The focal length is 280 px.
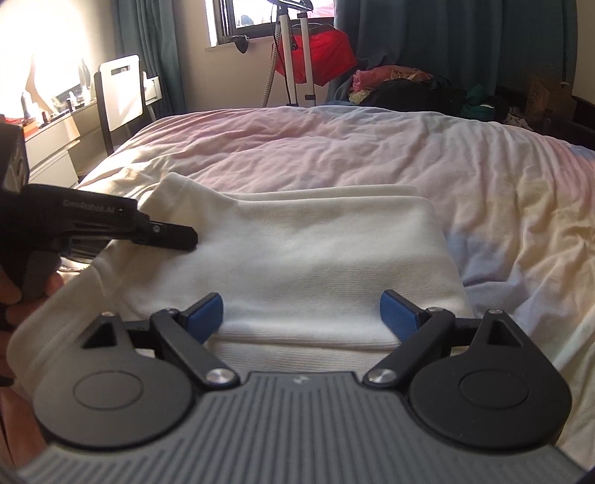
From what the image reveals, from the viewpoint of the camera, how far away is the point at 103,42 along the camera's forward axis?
1.197 metres

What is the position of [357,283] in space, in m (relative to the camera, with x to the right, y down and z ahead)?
(0.031, 0.029, 0.155)

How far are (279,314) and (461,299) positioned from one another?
103mm

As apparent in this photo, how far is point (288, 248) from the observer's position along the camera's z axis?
183 millimetres

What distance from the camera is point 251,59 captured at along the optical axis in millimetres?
1422

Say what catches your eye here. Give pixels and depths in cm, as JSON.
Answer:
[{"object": "red bag", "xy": [319, 55], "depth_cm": 106.5}, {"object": "white chair", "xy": [123, 93], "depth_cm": 105.4}, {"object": "pink bedspread", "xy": [371, 157], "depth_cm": 38.3}, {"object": "cream ribbed garment", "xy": [319, 261], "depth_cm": 17.0}]

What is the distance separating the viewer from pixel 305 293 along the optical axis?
15.5 centimetres

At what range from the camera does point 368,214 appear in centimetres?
22.5

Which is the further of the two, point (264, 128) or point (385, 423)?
point (264, 128)

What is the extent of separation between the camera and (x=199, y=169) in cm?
40.4

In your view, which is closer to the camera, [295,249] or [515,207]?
[295,249]

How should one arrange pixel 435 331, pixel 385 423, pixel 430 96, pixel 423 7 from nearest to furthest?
pixel 385 423, pixel 435 331, pixel 430 96, pixel 423 7

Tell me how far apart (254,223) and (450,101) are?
3.483 ft

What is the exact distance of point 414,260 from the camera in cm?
17.4

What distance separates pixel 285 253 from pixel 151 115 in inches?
69.91

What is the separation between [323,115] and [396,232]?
398 mm

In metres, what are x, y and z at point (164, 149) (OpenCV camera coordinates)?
(-0.256, -0.153, 0.451)

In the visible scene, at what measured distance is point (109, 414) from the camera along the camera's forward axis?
0.119 ft
